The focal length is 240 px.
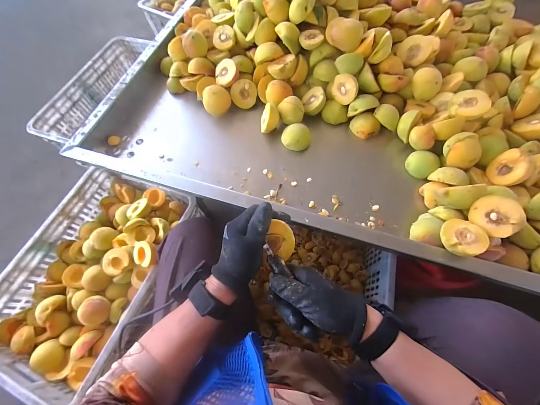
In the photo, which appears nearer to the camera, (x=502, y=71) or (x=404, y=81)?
(x=404, y=81)

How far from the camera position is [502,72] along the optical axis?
1.884 ft

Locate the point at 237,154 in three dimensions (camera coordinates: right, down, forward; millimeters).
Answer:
(-75, -111, 557)

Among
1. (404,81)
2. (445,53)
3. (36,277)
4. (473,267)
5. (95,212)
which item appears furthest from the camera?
(95,212)

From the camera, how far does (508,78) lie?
1.785 ft

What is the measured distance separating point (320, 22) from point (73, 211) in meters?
0.80

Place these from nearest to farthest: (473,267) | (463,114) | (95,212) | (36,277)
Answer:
1. (473,267)
2. (463,114)
3. (36,277)
4. (95,212)

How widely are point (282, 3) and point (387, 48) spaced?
0.818 ft

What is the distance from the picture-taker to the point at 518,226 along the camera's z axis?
13.55 inches

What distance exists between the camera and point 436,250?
0.39 metres

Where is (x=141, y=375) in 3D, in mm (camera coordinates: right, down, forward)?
(-138, 186, 262)

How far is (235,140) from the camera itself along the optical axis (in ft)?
1.90

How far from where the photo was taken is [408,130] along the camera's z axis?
49.5cm

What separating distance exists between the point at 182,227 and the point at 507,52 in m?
0.81

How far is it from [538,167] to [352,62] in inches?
14.97

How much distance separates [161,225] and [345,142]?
49.5 centimetres

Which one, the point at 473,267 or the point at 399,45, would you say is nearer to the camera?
the point at 473,267

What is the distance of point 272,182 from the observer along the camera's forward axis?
0.51m

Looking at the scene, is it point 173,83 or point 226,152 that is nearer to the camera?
point 226,152

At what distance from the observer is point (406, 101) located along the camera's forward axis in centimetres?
54.7

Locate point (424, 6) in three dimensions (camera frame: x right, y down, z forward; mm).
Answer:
(405, -516, 640)

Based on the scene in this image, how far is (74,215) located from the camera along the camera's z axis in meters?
0.69

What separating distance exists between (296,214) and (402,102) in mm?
374
